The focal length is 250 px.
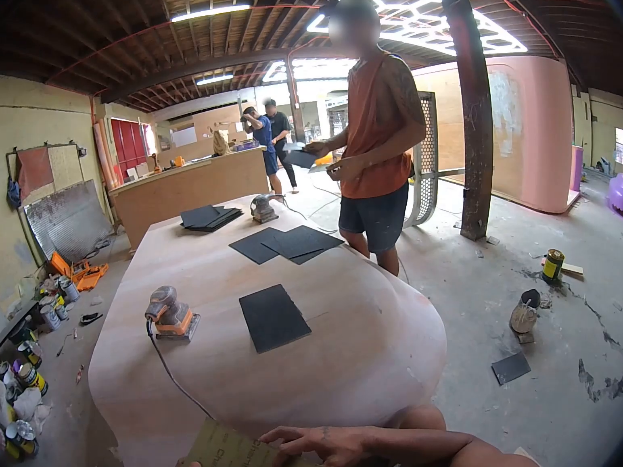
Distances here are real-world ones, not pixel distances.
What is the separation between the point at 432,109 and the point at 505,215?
1.510 meters

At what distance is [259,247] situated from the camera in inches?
38.75

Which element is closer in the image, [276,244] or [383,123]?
[383,123]

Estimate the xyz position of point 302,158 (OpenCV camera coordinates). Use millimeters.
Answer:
(-39, -323, 1029)

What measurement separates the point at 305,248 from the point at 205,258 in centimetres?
41.1

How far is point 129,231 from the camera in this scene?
221.6cm

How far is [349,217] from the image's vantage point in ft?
3.880

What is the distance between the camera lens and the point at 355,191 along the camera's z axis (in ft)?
3.314

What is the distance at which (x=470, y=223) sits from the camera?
1.791m

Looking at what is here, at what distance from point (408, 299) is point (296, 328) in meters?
0.442

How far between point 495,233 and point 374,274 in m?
1.840

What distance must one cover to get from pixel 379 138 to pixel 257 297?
68.9 cm

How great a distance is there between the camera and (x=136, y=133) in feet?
20.263

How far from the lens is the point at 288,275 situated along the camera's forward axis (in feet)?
2.503

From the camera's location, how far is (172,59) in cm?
382.8

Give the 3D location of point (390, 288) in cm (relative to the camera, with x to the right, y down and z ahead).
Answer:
(25.0, 17.2, 74.1)

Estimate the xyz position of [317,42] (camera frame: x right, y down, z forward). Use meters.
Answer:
(0.164, -4.342, 4.398)

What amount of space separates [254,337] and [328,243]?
0.487m

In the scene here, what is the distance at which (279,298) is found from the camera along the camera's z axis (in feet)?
2.183
